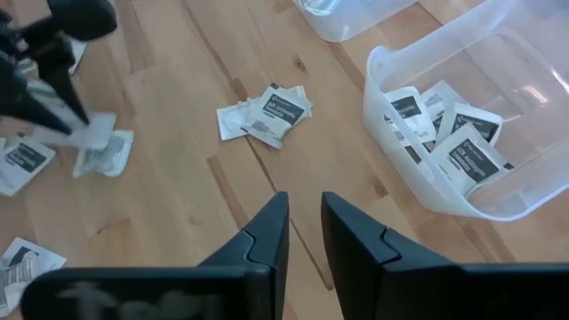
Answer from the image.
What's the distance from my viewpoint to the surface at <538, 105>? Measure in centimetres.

26 cm

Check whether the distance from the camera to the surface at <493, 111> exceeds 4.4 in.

yes

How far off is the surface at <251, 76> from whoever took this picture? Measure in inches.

12 in

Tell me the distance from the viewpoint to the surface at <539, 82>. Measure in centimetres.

27 cm

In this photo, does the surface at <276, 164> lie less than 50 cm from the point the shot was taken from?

yes

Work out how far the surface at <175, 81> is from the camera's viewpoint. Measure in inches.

12 in

